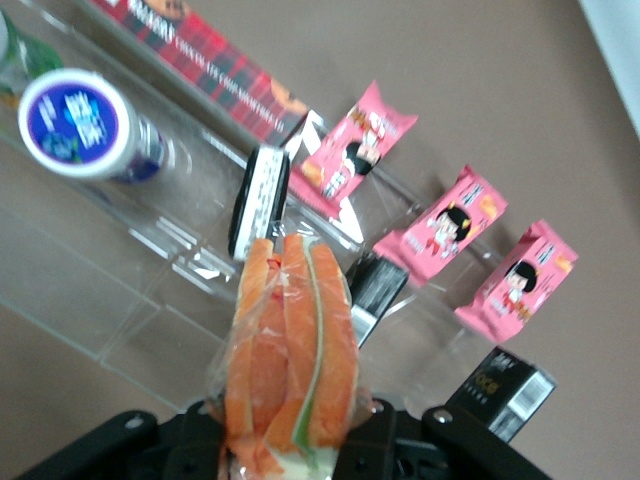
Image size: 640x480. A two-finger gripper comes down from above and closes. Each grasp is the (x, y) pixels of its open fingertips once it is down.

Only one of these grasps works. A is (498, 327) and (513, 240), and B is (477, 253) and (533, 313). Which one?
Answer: B

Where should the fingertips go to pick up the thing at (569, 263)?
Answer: [[481, 260], [500, 345]]

